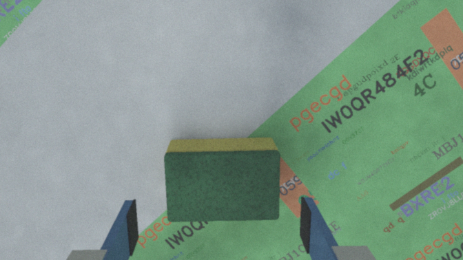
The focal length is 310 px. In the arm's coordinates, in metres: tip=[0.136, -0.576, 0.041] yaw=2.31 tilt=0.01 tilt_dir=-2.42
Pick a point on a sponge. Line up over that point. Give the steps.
Sponge: at (222, 179)
Where the gripper would land: (217, 157)
Error right in the image: about 0.004 m
Error up in the image: about -0.019 m
Image right, in the arm's axes = (cos(yaw), sin(yaw)) = (cos(2.31), sin(2.31)) = (-0.674, 0.739)
Image up, in the arm's axes = (-sin(yaw), cos(yaw)) = (-0.739, -0.674)
Move = error right * image right + error up * image up = 0.004 * (-0.674, 0.739) + (-0.019) * (-0.739, -0.674) = (0.011, 0.016) m
Target = tip + move = (0.136, -0.576) + (0.011, 0.016) = (0.147, -0.560) m
Distance to move = sqrt(0.011^2 + 0.016^2) = 0.019 m
Already lined up (within 0.02 m)? 0.019 < 0.02, so yes
